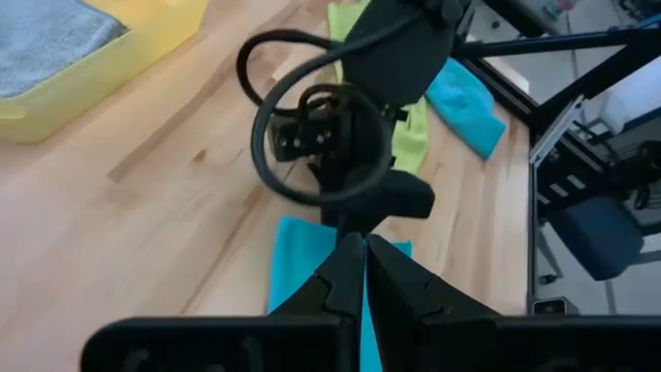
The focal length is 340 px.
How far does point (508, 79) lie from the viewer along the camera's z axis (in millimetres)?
706

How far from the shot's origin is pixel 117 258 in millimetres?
262

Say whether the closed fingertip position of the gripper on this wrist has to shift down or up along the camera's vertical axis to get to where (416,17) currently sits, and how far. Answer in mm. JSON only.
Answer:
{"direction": "up", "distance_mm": 120}

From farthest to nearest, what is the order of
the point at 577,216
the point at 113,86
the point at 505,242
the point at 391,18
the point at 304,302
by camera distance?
the point at 577,216
the point at 505,242
the point at 113,86
the point at 391,18
the point at 304,302

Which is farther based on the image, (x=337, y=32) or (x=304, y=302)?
(x=337, y=32)

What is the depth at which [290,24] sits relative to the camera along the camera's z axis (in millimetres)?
491

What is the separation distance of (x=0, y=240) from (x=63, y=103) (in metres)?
0.111

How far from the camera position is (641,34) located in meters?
0.512

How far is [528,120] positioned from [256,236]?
62.6cm

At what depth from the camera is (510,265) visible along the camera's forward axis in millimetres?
469

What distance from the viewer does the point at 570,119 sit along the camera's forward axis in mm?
619

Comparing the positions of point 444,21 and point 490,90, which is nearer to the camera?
point 444,21

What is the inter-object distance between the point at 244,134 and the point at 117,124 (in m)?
0.119

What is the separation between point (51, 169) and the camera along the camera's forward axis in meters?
0.269

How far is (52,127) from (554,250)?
224.3 centimetres

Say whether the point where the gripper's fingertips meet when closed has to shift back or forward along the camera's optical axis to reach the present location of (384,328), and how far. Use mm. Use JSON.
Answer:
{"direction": "back", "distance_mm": 30}

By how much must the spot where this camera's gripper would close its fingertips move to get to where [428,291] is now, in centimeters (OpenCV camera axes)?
(0.9, 0.1, -4.3)

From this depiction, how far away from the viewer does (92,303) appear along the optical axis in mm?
242

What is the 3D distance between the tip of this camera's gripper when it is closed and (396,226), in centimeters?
30.5

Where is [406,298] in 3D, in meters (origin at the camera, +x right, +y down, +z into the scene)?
(0.014, 0.021, 0.065)

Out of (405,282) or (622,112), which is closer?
(405,282)

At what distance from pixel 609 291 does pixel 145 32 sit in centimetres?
270.1

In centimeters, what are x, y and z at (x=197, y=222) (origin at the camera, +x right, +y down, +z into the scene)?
(-12.3, 3.0, 30.2)

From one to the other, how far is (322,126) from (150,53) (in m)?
0.208

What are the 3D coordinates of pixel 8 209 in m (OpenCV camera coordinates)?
(-0.240, 0.015, 0.245)

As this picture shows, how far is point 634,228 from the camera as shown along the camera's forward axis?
56.94 inches

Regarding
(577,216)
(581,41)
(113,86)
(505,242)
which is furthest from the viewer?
(577,216)
